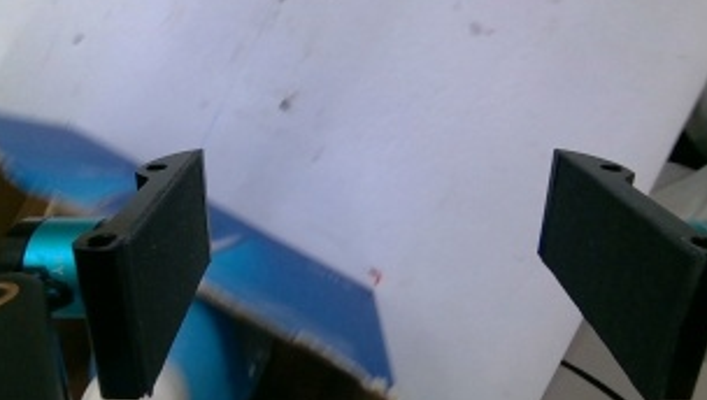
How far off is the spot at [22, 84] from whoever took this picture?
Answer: About 34.1 centimeters.
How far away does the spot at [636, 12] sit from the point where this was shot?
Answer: I'd say 35.5 centimeters.
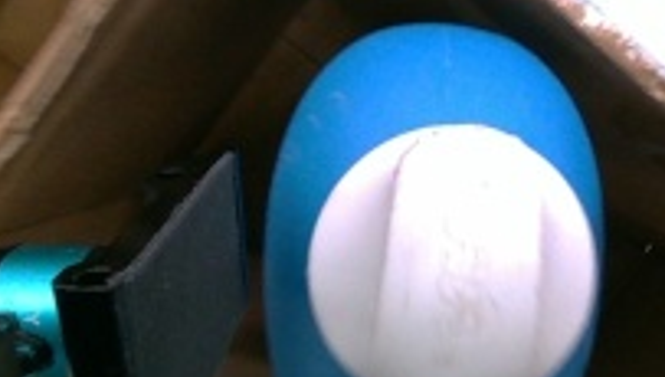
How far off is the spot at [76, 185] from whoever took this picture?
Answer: About 15.8 centimeters.
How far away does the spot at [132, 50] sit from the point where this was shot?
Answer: I'd say 13.6 centimeters.
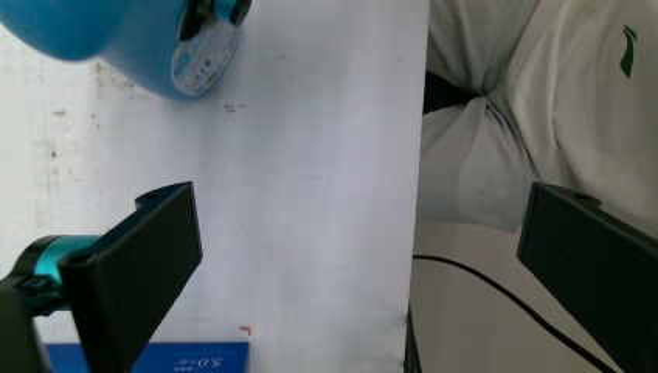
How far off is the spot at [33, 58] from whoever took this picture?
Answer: About 24.7 centimeters.
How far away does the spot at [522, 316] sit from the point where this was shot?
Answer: I'd say 108.0 centimeters.
